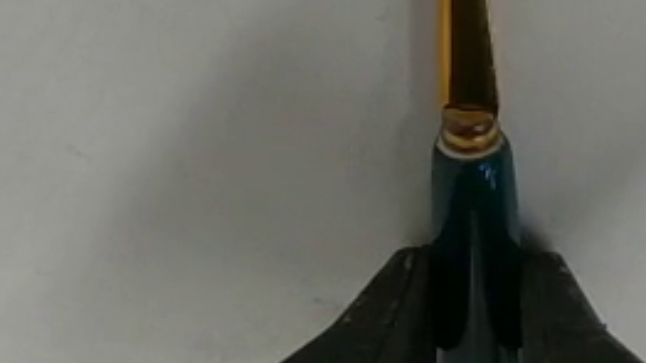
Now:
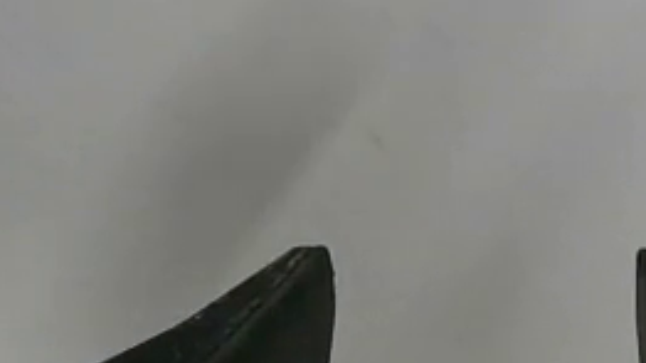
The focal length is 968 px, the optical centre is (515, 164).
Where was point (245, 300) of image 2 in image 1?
on the gripper
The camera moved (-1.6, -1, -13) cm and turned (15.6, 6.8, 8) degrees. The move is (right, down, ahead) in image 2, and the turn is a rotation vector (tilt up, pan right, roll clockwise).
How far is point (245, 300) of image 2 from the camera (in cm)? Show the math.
Same point in image 1: it moves with the camera, so can't triangulate
Depth by eye ≈ 11.8 cm
